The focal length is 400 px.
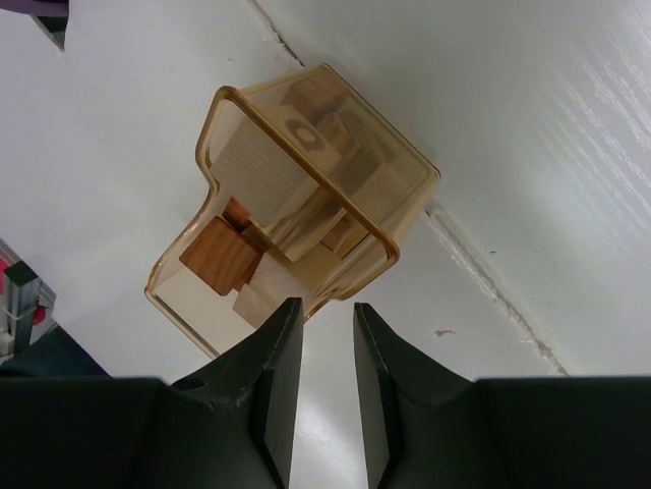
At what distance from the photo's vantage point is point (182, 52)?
20.9 cm

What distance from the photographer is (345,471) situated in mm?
383

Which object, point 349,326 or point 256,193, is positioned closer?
point 256,193

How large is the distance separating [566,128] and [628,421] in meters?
0.145

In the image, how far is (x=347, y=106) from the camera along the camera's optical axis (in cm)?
16.2

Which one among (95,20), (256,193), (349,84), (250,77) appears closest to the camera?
(256,193)

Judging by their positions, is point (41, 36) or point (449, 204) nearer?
point (449, 204)

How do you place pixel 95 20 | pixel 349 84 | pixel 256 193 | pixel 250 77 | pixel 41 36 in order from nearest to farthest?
pixel 256 193 → pixel 349 84 → pixel 250 77 → pixel 95 20 → pixel 41 36

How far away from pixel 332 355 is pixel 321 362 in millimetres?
17

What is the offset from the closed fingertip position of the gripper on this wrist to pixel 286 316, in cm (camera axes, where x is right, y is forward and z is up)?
(-1.1, -3.1, 0.2)

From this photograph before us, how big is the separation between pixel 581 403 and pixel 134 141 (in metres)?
0.294

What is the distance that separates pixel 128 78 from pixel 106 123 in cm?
5.0

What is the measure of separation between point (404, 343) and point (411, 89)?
116 mm

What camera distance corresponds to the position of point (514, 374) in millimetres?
217

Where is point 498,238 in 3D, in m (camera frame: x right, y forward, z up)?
(0.077, 0.185, 0.005)

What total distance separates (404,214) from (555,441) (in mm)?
114

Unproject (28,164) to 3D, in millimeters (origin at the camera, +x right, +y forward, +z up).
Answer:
(-276, 360, 77)

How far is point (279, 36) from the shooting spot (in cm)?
18.0

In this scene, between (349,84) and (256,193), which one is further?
(349,84)

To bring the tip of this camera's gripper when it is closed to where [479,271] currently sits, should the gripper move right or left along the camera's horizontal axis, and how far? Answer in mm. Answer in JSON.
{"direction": "right", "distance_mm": 75}

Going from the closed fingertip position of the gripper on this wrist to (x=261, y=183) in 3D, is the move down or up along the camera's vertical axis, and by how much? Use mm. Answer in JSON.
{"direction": "up", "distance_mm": 44}

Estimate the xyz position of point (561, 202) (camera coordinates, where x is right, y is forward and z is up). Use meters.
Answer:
(0.094, 0.163, 0.019)

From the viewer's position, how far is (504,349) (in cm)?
21.1

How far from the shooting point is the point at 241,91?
126 millimetres

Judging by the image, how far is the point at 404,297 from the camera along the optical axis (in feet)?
0.740

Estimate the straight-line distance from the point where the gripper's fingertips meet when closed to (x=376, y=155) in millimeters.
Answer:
61

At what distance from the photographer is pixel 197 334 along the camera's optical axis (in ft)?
0.770
